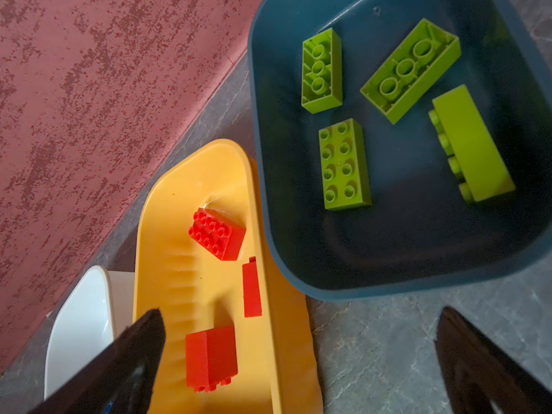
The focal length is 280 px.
**Question:** Would translating the yellow tub at (189, 284) in the image's +x direction increase its horizontal distance from the gripper? Reply YES or NO.
**Answer:** NO

**Question:** If someone slid the green lego at (425, 54) over to the yellow tub at (189, 284), would it travel up or down in the frame?
**Answer:** down

**Question:** Are the fingertips left or right of the green lego at (425, 54) from this viewpoint?
**Answer:** left

